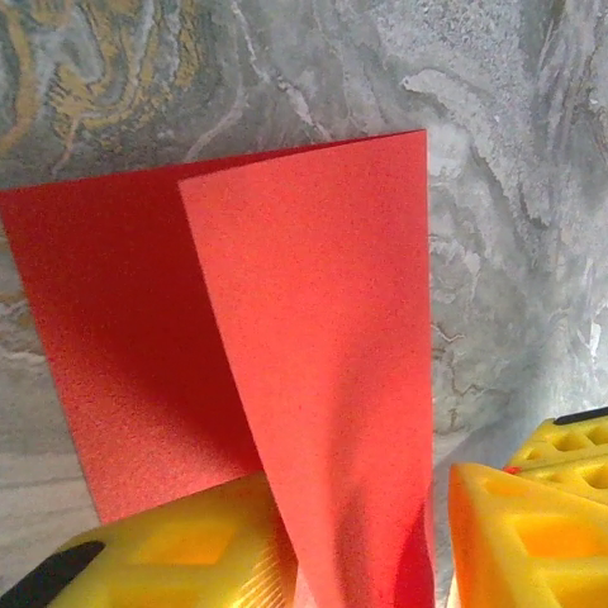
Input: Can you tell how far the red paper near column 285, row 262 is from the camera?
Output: around 6.6 centimetres
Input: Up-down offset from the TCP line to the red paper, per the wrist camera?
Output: 4.8 centimetres up
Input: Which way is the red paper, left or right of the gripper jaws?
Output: left
